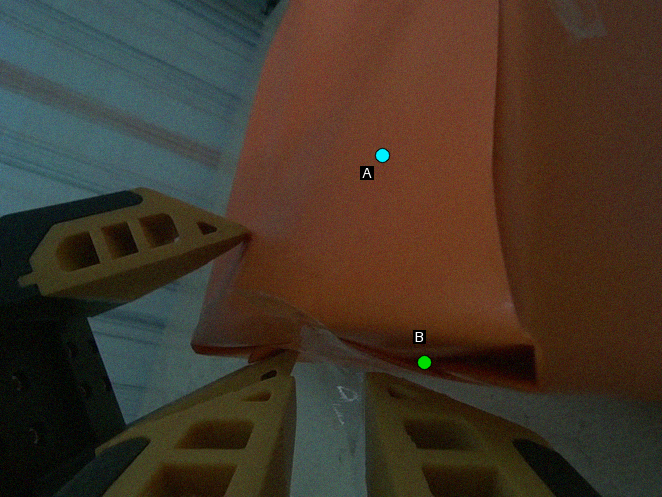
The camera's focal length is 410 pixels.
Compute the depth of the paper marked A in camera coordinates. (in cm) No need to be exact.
8 cm
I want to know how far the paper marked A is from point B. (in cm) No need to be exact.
4 cm
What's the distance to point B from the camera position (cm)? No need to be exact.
7 cm
